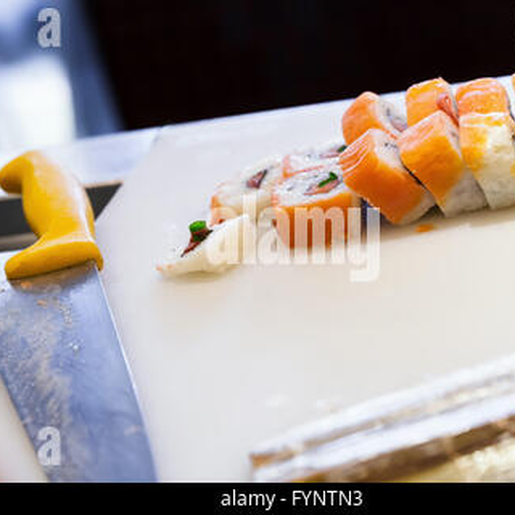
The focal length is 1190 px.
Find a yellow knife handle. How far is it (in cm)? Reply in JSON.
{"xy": [50, 216], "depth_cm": 107.9}
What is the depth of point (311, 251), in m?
1.033
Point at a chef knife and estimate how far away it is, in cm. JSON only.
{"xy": [63, 338], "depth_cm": 92.5}
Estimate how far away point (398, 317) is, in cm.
91.6
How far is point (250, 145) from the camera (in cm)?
129.2
